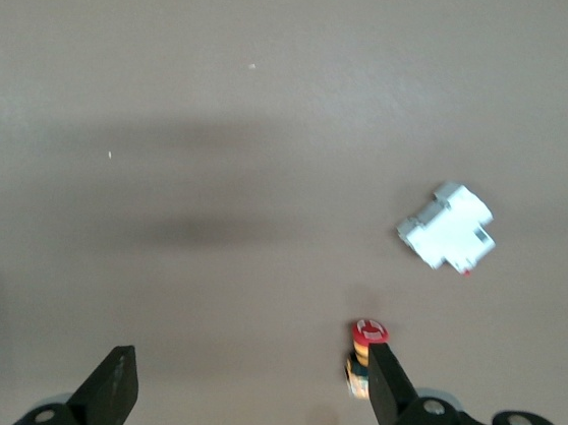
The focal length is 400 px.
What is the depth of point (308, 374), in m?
0.450
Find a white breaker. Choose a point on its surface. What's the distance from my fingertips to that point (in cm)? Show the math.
Where the fingertips would meet: at (252, 351), depth ≈ 16.4 cm
White breaker: at (446, 232), depth ≈ 38.0 cm
Ahead = object depth - fingertip depth = 38.0 - 16.4 = 21.6 cm
Right of the fingertips ≈ 17.3 cm
Down from the fingertips ≈ -3.6 cm
Total distance = √(ahead² + right² + down²) = √(21.6² + 17.3² + (-3.6)²) = 27.9 cm
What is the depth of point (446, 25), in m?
0.369
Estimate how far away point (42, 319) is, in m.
0.435
